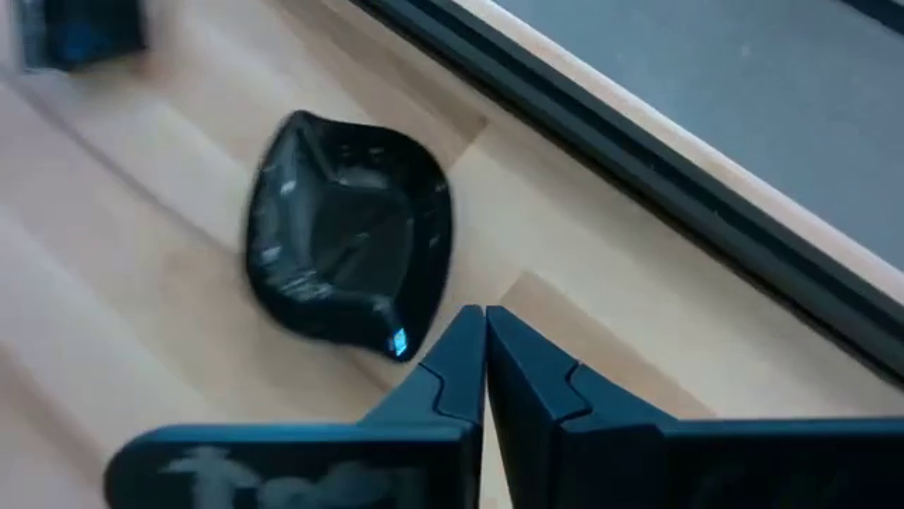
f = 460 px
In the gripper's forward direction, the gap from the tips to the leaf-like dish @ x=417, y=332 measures 56 millimeters.
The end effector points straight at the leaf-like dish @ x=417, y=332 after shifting 23 millimeters to the left and 34 millimeters down.
